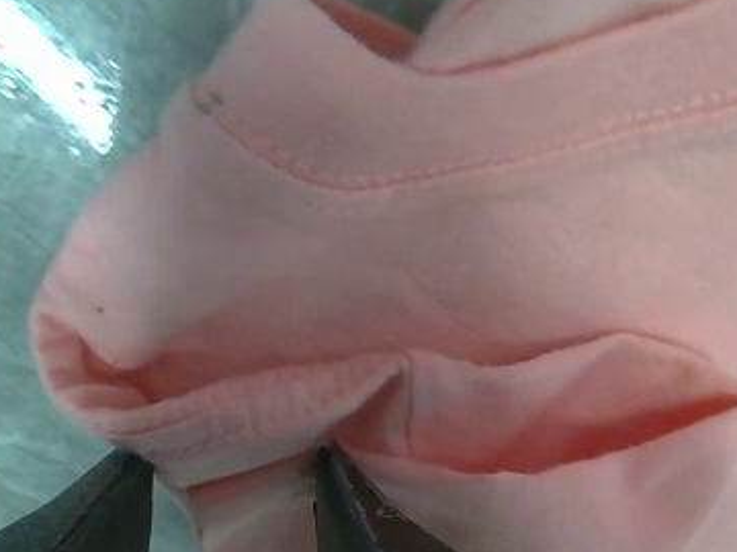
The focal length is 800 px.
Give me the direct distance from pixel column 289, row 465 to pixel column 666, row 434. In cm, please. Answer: about 7.1 cm
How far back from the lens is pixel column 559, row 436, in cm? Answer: about 15.2 cm
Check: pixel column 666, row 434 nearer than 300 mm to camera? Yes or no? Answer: yes
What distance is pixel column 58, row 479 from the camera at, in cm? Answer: about 15.1 cm
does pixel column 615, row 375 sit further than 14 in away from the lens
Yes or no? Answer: no
